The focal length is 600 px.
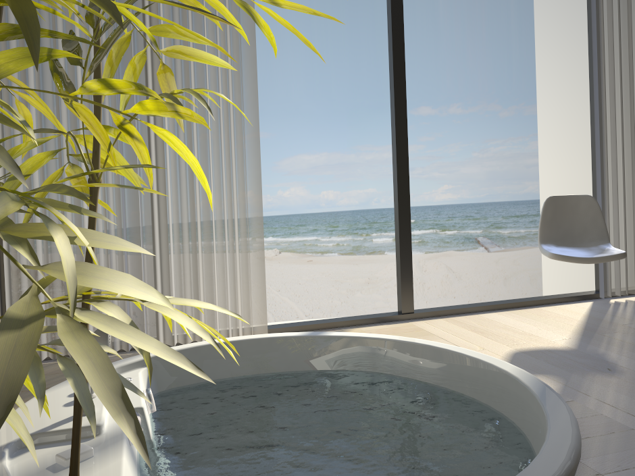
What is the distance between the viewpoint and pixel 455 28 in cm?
1362

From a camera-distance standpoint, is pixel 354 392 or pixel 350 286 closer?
pixel 354 392

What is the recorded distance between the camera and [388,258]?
14066 millimetres

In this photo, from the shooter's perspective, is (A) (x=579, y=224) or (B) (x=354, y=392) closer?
(B) (x=354, y=392)

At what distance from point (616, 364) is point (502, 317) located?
0.91 m

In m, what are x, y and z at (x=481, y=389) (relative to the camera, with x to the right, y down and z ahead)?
(0.56, 0.52, 2.10)

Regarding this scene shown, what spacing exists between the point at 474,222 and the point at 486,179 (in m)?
1.05

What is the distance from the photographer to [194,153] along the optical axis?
2881 mm

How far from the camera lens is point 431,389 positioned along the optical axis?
224 centimetres

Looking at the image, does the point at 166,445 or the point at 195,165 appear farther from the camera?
the point at 166,445

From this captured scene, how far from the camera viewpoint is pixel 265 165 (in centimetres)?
1349

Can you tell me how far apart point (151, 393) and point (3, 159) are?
1.91 metres

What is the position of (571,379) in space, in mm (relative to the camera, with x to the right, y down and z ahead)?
(975, 541, 2353)

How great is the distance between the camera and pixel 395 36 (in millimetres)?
3284

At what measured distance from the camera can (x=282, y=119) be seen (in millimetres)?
13487

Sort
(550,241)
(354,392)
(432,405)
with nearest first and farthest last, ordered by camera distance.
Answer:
(432,405) < (354,392) < (550,241)

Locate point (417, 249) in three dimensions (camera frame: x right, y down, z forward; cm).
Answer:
(233, 26, 1407)

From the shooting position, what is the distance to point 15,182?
67 centimetres

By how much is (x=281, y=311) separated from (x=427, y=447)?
40.0ft

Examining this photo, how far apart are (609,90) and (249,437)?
3.03 m

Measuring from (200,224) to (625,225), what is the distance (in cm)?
256

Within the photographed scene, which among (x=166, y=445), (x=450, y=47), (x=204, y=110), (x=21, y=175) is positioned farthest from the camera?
(x=450, y=47)

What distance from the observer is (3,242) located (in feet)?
8.72
